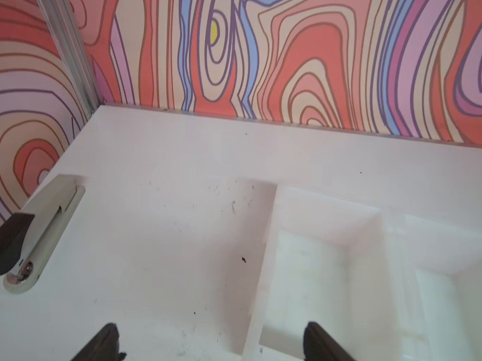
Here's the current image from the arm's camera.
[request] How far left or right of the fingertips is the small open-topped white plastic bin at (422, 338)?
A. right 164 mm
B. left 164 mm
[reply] A. right 164 mm
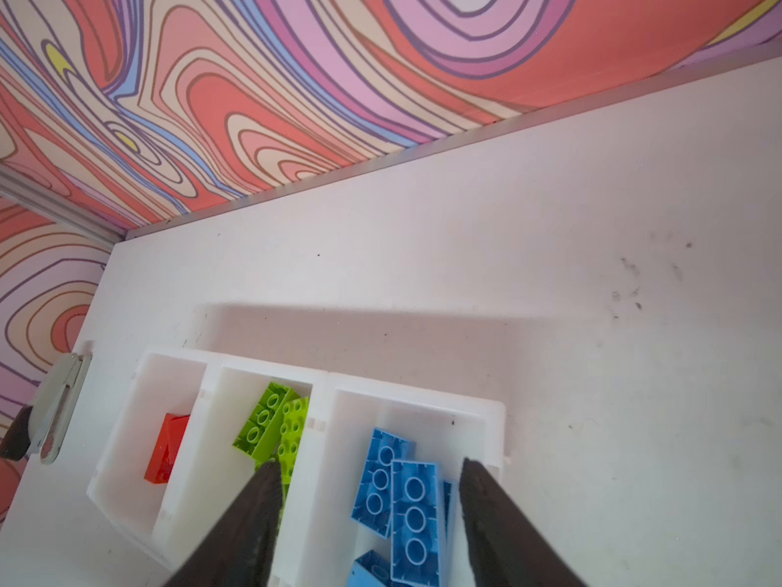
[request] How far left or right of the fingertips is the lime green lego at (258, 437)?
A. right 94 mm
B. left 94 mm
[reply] B. left 94 mm
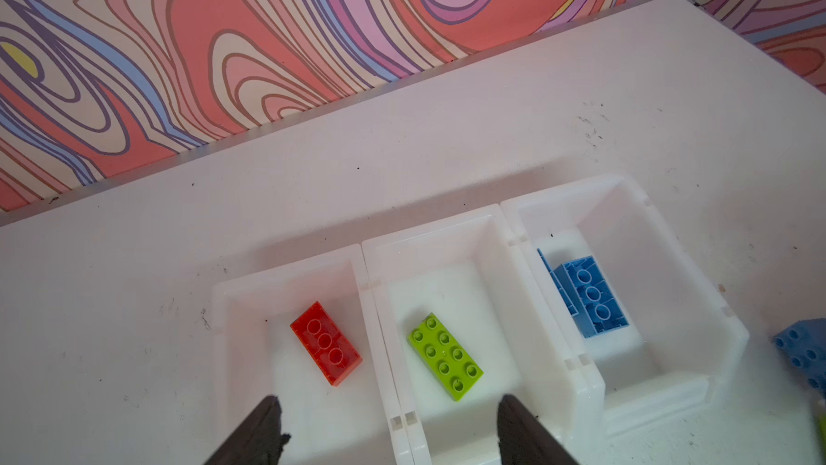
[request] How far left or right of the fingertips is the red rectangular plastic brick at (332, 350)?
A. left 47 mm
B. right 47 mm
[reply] A. left 47 mm
